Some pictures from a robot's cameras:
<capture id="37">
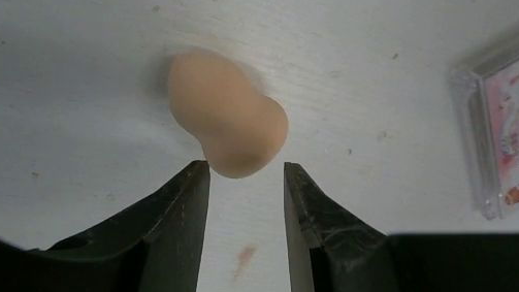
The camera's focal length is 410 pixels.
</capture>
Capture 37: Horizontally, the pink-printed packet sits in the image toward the right.
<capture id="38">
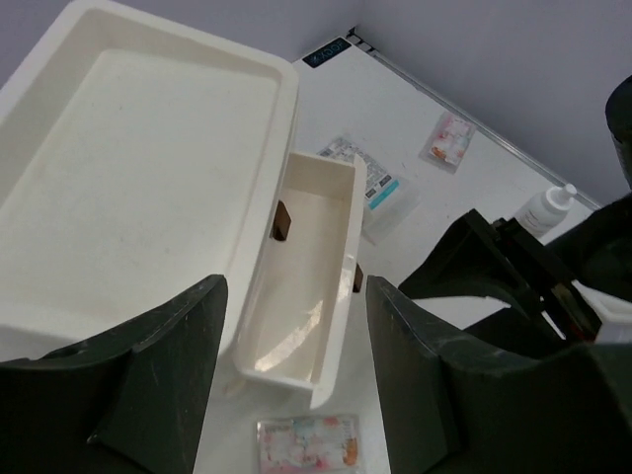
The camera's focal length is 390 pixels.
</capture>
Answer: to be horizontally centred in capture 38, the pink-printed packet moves left.
